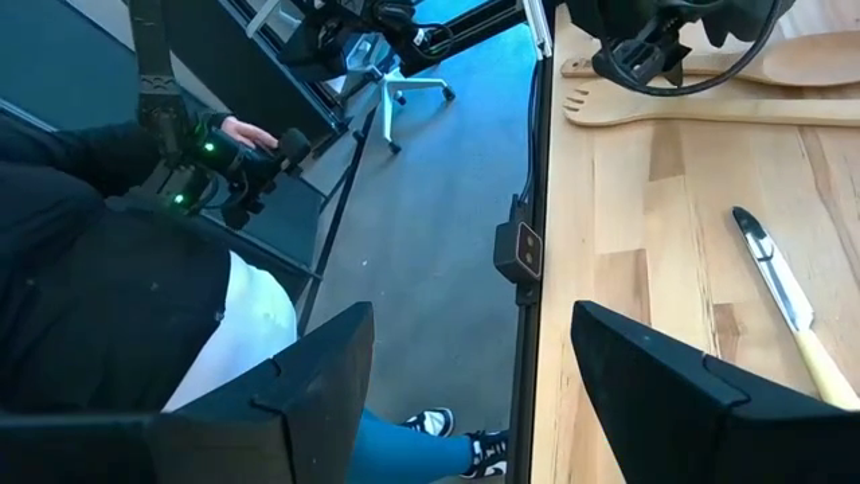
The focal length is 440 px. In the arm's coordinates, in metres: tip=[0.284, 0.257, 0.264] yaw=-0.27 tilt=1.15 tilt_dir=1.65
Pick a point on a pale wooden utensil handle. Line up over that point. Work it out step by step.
Pale wooden utensil handle: pixel (831, 382)
Spot straight below the gripper: (710, 478)
Error right in the image ≈ 0.083 m
Error up in the image ≈ 0.044 m
Image right, in the arm's axes = (cos(yaw), sin(yaw)) = (cos(-0.27), sin(-0.27)) = (0.964, -0.267)
Image up, in the arm's axes = (-sin(yaw), cos(yaw)) = (0.267, 0.964)
Move = error right × image right + error up × image up = 0.083 × (0.964, -0.267) + 0.044 × (0.267, 0.964) = (0.092, 0.020) m
New position = tip + move = (0.284, 0.257) + (0.092, 0.020) = (0.376, 0.277) m
Distance to move = √(0.092² + 0.020²) = 0.094 m
Lined up before the move (within 0.02 m)? 0.094 ≥ 0.02, so no
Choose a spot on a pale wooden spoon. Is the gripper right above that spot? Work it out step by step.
Pale wooden spoon: pixel (810, 61)
Spot straight below the gripper: (710, 478)
Error right in the image ≈ 0.188 m
Error up in the image ≈ 0.301 m
Image right, in the arm's axes = (cos(yaw), sin(yaw)) = (cos(-0.27), sin(-0.27)) = (0.964, -0.267)
Image up, in the arm's axes = (-sin(yaw), cos(yaw)) = (0.267, 0.964)
Move = error right × image right + error up × image up = 0.188 × (0.964, -0.267) + 0.301 × (0.267, 0.964) = (0.262, 0.240) m
New position = tip + move = (0.284, 0.257) + (0.262, 0.240) = (0.546, 0.497) m
Distance to move = √(0.262² + 0.240²) = 0.355 m
Lined up (within 0.02 m)? 0.355 ≥ 0.02, so no
